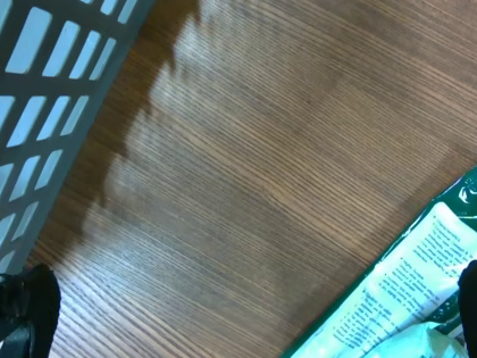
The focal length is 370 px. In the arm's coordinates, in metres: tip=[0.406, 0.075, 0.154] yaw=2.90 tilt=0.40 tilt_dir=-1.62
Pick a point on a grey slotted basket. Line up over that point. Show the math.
Grey slotted basket: at (25, 16)
Where the gripper would land: (286, 186)
Gap right in the picture ≈ -0.097 m
Gap up in the picture ≈ 0.083 m
Picture right, in the arm's axes = (cos(yaw), sin(yaw)) = (cos(2.90), sin(2.90)) = (-0.971, 0.239)
Picture up, in the arm's axes = (-sin(yaw), cos(yaw)) = (-0.239, -0.971)
Move = gap right × picture right + gap up × picture up = -0.097 × (-0.971, 0.239) + 0.083 × (-0.239, -0.971) = (0.074, -0.104) m
Target = tip + move = (0.406, 0.075) + (0.074, -0.104) = (0.480, -0.029) m
Length of the move = √(0.074² + (-0.104)²) = 0.128 m
Lined up before moving (within 0.02 m)? 0.128 ≥ 0.02, so no
